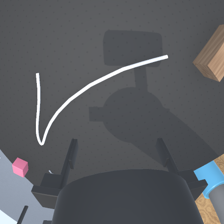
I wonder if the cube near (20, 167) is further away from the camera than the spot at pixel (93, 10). Yes
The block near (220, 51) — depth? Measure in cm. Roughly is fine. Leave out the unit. 14
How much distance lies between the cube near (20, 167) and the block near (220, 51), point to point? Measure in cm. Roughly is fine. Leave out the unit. 42
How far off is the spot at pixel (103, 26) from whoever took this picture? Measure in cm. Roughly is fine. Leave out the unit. 17
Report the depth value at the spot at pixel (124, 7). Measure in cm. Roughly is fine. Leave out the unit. 16
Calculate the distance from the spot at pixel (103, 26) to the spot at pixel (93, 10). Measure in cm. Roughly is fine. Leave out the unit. 3
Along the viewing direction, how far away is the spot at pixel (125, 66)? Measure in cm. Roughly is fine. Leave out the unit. 19
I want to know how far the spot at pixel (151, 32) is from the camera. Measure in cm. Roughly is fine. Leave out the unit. 17
